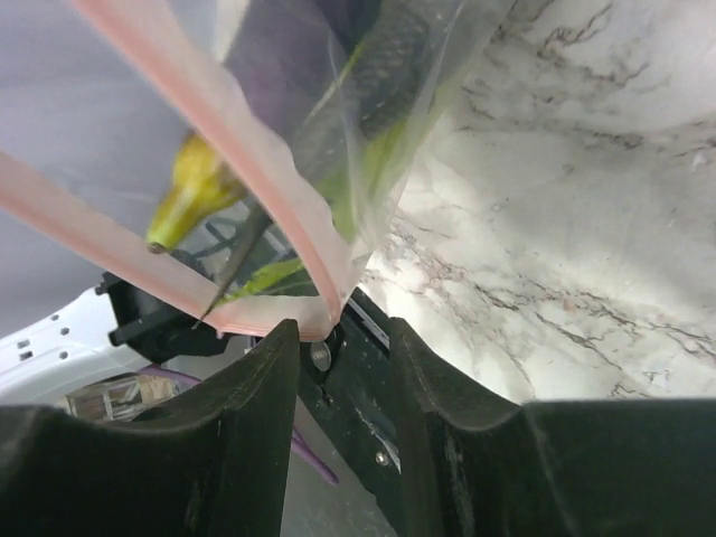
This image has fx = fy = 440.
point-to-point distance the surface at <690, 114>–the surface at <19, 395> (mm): 438
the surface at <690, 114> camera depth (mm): 173
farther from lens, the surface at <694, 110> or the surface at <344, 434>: surface at <344, 434>
